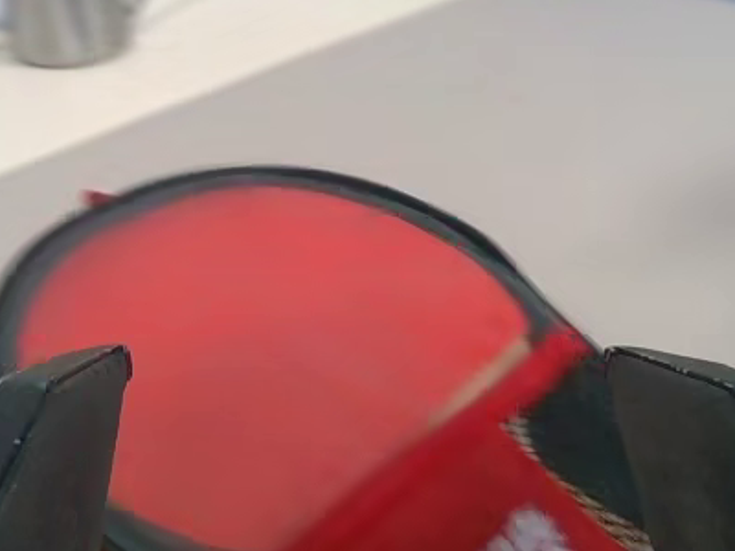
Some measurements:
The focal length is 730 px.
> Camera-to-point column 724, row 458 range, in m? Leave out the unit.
0.078
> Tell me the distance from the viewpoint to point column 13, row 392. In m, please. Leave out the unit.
0.073
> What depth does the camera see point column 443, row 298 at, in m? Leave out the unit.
0.255
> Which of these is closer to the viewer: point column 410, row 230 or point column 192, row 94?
point column 410, row 230
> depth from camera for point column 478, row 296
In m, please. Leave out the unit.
0.256
